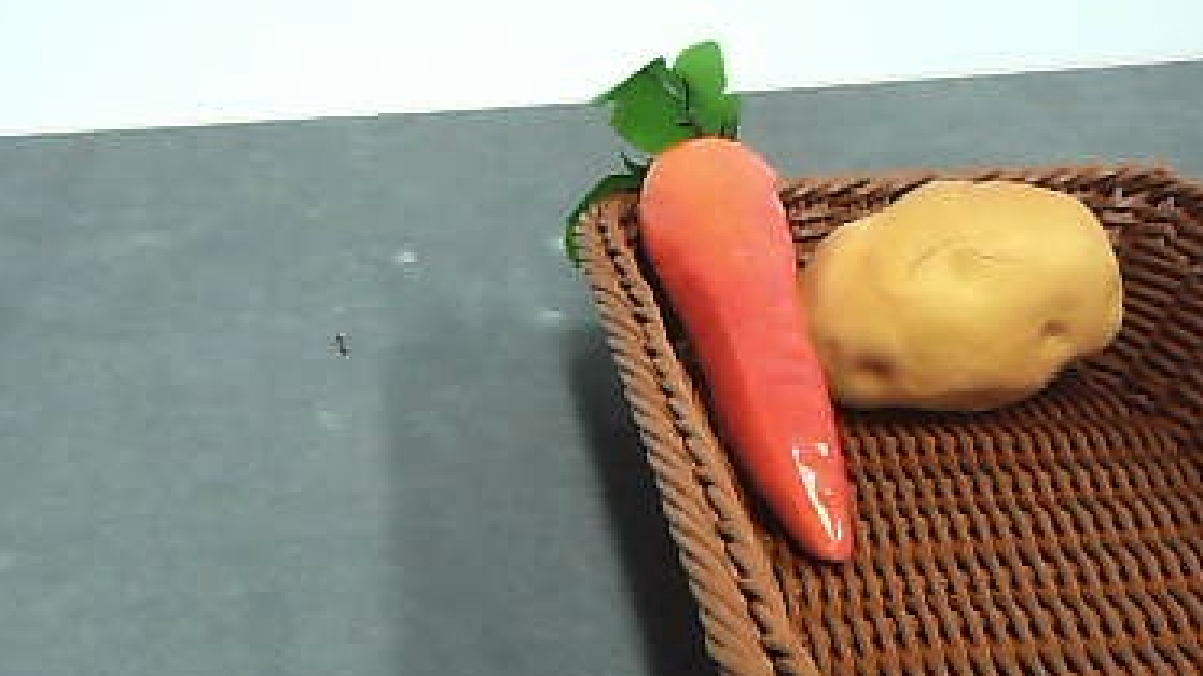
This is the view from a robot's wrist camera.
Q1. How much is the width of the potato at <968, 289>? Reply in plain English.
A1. The potato at <968, 289> is approximately 8.6 centimetres in width.

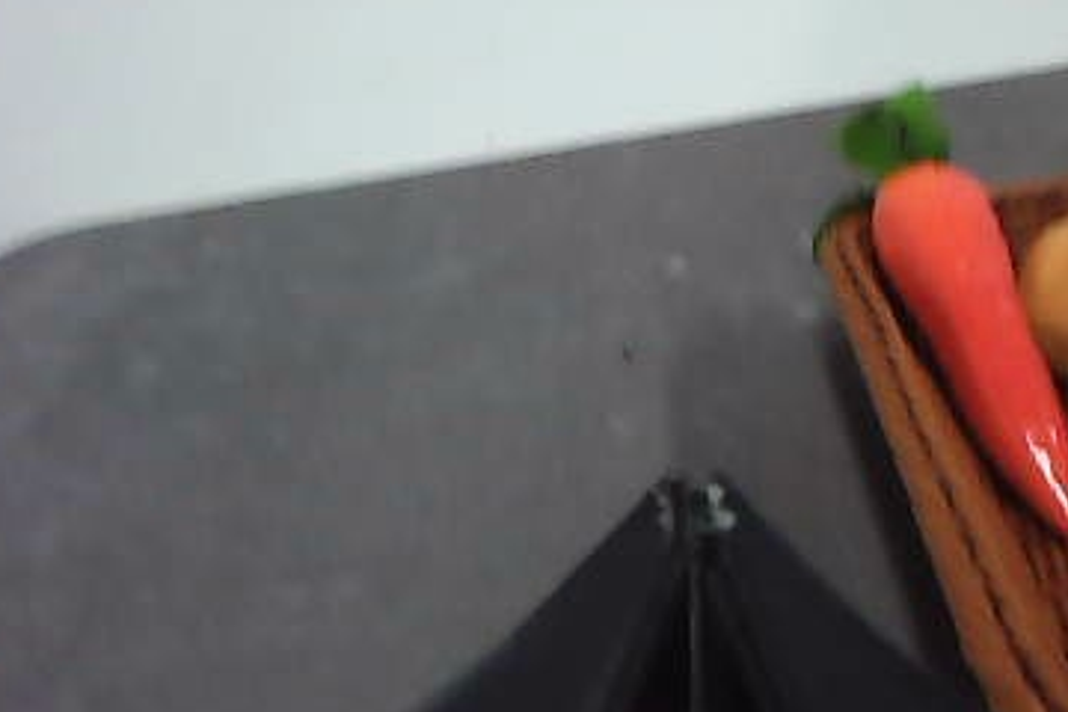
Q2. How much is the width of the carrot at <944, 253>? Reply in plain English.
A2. The carrot at <944, 253> is approximately 3.0 centimetres in width.

